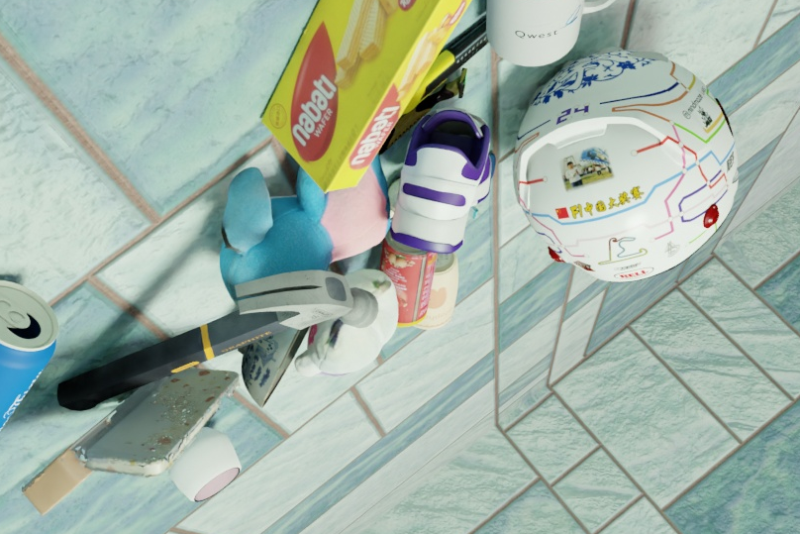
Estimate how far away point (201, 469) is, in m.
1.17
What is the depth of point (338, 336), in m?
1.02
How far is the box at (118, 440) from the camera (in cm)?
88.1
